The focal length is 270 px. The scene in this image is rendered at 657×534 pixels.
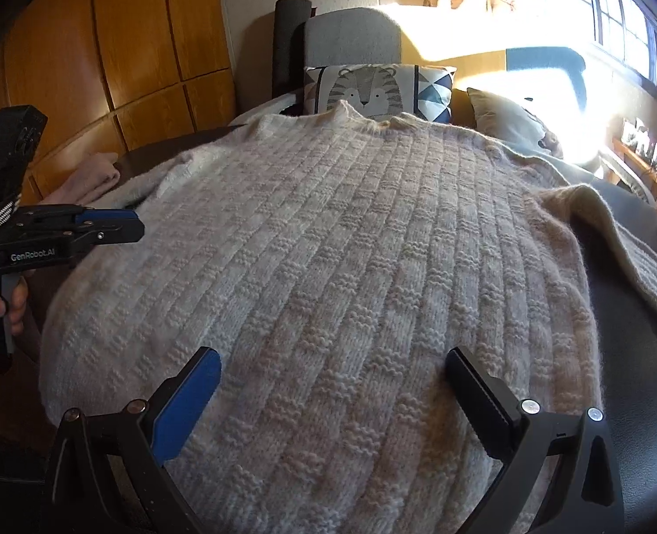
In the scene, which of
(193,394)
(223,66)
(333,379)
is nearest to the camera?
(193,394)

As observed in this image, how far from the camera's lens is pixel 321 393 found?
0.103 metres

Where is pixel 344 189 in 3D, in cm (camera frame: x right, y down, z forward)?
(1.4, -6.6, 22.4)

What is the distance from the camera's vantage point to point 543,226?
0.558 feet

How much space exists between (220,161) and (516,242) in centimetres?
34.6

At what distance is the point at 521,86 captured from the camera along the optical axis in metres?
0.593

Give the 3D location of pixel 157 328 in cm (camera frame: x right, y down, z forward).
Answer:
(-10.2, 3.6, 13.5)

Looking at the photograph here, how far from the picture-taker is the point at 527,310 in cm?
11.8

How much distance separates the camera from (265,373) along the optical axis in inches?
4.41

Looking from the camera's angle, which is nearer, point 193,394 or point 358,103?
point 193,394

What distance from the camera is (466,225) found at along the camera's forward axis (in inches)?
6.83

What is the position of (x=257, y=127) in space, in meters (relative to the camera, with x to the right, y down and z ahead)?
(-0.112, -0.220, 0.374)

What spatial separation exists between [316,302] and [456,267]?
0.083m

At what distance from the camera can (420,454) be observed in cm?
7.9

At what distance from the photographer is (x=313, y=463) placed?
8.1 centimetres

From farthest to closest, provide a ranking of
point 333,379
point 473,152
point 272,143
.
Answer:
point 272,143
point 473,152
point 333,379

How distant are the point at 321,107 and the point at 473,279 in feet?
2.781

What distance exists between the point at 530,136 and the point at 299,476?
89.9 cm

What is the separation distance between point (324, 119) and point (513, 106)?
26.24 inches

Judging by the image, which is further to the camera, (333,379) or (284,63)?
(284,63)

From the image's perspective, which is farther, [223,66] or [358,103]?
[223,66]

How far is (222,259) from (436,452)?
0.165 m

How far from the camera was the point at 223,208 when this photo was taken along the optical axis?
0.228m
